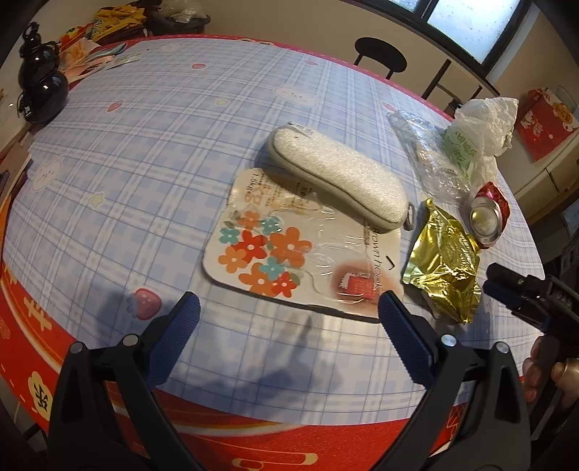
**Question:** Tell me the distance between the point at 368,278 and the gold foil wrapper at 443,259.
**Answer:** ~98 millimetres

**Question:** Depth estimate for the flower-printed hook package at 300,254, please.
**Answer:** ~170 millimetres

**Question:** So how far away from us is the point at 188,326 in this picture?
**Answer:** ~92 millimetres

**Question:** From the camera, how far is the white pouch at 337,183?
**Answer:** ~185 millimetres

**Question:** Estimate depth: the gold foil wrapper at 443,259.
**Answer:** ~190 millimetres

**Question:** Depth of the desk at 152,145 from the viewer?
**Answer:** ~195 millimetres

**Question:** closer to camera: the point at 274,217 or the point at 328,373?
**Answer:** the point at 328,373

